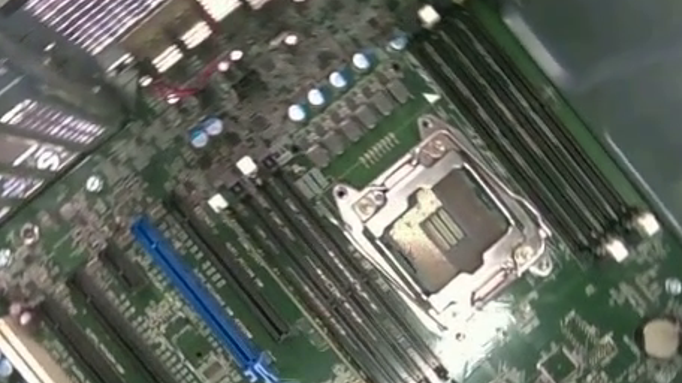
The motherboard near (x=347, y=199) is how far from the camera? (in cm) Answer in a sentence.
The depth of the motherboard near (x=347, y=199) is 29.9 centimeters.
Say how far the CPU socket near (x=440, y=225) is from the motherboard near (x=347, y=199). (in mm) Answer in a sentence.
Going straight from the CPU socket near (x=440, y=225) to the motherboard near (x=347, y=199) covers 49 millimeters.
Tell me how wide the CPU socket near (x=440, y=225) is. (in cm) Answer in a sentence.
Edge to edge, the CPU socket near (x=440, y=225) spans 8.3 centimeters.
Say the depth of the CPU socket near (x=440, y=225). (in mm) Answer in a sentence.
From where the picture was taken, the CPU socket near (x=440, y=225) is about 301 millimeters away.
